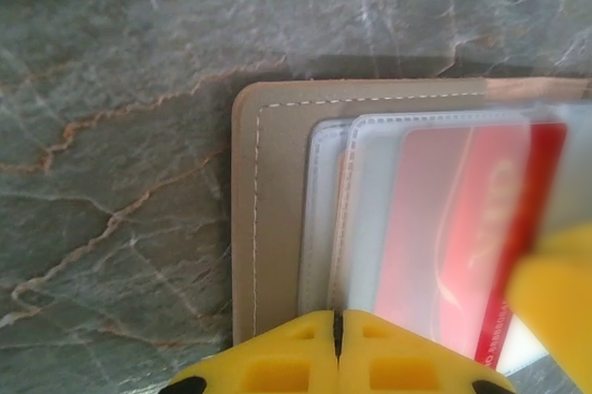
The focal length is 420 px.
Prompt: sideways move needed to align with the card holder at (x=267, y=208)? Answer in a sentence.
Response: The lateral offset of the card holder at (x=267, y=208) from the gripper fingertips is 1.3cm to the left.

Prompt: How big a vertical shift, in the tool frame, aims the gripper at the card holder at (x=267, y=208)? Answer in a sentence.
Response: In the wrist view, the vertical jog that puts the tool tip in line with the card holder at (x=267, y=208) is 3.2cm up.

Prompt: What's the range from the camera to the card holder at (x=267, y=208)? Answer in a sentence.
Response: Looking through the camera, the card holder at (x=267, y=208) is about 8.0cm away.

